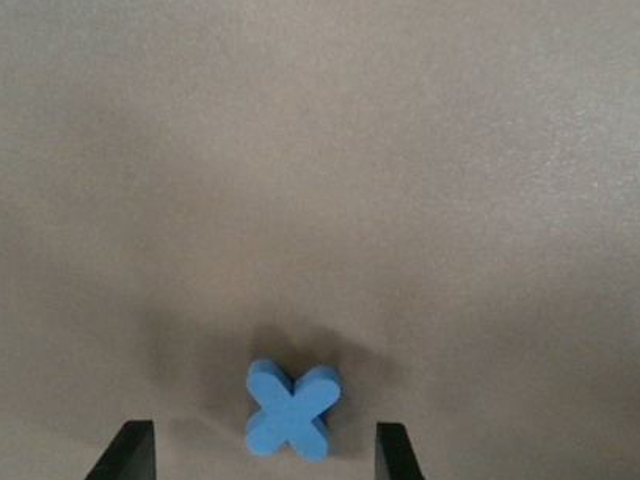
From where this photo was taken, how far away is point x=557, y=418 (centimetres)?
about 16.9 cm
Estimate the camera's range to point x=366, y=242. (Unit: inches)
about 6.2 in
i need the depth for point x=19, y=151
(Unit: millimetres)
about 149 mm
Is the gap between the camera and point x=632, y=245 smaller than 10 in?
yes
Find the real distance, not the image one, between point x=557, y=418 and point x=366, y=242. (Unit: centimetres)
about 7.3 cm
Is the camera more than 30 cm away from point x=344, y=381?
no
